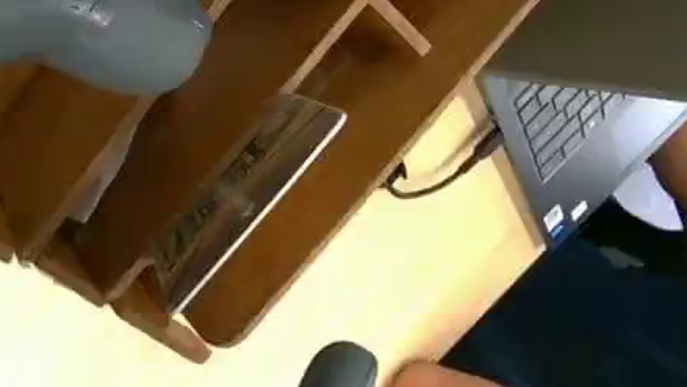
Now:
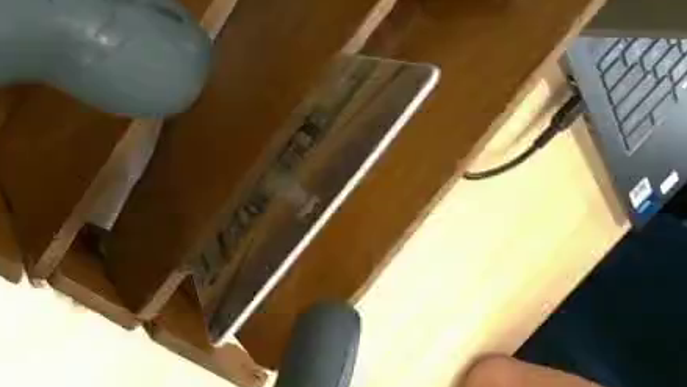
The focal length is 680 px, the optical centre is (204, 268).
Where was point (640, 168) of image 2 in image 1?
[553, 196]
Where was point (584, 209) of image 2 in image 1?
[504, 230]
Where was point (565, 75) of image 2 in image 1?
[487, 110]
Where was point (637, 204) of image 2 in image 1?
[551, 228]
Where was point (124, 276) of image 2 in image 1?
[96, 262]
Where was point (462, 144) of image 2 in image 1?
[369, 173]
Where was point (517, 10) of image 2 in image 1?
[419, 66]
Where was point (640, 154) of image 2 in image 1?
[553, 183]
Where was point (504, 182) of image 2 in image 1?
[430, 202]
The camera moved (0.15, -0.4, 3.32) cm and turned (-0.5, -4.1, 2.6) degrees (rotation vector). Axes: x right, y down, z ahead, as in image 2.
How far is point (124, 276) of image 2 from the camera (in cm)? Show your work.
In image 1: (96, 262)
Lens distortion: small
Corrected for the turn = (96, 262) rotated by (0.5, 4.1, -2.6) degrees = (145, 260)
Disparity in x = 145 - 124 = 21 px
Pixels from centre = 145 - 204 = -59 px
Depth = (focal length * move right - pixels from centre * move ahead) / disparity = (680 * 0.15 - (-59) * 3.32) / 21 = (102 - (-195.88)) / 21 = 297.88 / 21 = 14.2 cm
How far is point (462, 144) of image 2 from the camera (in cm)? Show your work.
In image 1: (369, 173)
Lens distortion: small
Corrected for the turn = (369, 173) rotated by (0.5, 4.1, -2.6) degrees = (417, 156)
Disparity in x = 417 - 462 = -45 px
Pixels from centre = 417 - 204 = 213 px
Depth = (focal length * move right - pixels from centre * move ahead) / disparity = (680 * 0.15 - 213 * 3.32) / (-45) = (102 - 707.16) / (-45) = -605.16 / (-45) = 13.4 cm
